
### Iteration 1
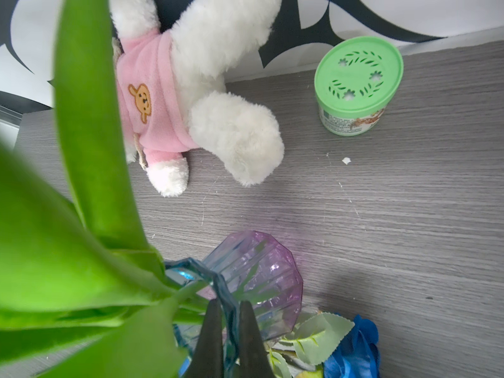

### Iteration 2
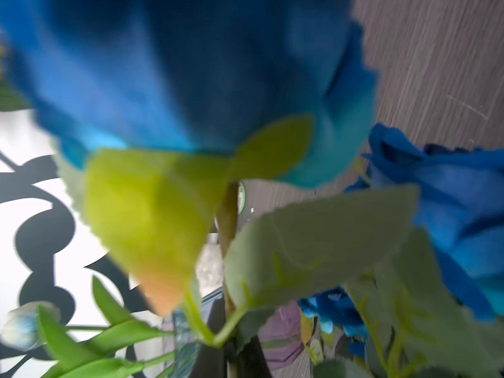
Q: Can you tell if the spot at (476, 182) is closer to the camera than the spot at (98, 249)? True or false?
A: True
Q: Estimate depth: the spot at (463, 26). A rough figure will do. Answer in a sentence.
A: Relative to the camera, the spot at (463, 26) sits at a depth of 0.14 m.
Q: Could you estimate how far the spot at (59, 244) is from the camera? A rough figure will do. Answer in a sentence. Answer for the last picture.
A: The range from the camera to the spot at (59, 244) is 0.35 m.
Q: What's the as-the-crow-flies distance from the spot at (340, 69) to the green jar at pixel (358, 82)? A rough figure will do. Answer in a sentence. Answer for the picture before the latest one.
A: Measured point to point, the spot at (340, 69) and the green jar at pixel (358, 82) are 0.02 m apart.
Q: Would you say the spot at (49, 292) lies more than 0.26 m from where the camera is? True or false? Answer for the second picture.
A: True
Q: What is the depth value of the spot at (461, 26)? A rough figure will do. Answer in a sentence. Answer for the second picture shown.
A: The distance between the lens and the spot at (461, 26) is 0.14 m.
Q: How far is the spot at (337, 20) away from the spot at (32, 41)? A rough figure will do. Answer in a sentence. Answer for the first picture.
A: A straight line from the spot at (337, 20) to the spot at (32, 41) would be 0.43 m long.
